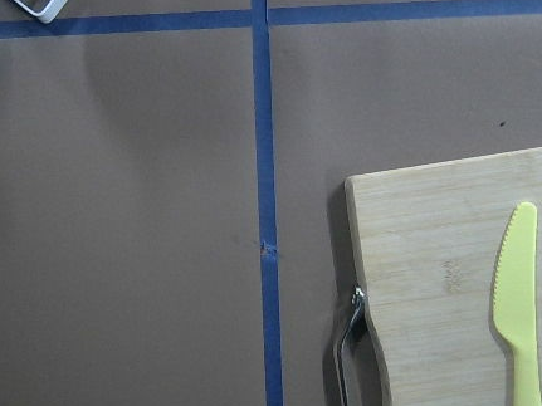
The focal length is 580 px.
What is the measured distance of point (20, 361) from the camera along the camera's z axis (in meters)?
0.322

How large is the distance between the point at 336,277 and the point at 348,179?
57 mm

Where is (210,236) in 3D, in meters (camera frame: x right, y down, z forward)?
(-0.035, 0.020, 0.334)

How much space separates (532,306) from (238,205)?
0.171 m

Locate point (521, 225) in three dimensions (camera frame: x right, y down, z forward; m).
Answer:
(0.136, 0.013, 0.332)

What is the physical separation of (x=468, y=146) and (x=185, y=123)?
16.2cm

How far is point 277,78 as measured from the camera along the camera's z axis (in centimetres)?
34.0

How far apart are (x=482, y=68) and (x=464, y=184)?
0.070 metres

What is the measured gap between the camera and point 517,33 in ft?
1.150

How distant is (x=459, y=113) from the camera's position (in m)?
0.347

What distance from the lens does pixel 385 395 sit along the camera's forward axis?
1.084 feet

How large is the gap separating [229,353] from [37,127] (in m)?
0.171

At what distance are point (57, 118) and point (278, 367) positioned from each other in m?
0.191

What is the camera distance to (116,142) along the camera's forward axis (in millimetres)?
331

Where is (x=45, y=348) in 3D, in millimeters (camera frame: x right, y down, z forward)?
(-129, 84, 323)

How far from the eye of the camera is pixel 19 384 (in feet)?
1.054

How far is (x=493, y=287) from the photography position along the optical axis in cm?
33.1

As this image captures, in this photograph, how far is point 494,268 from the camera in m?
0.331
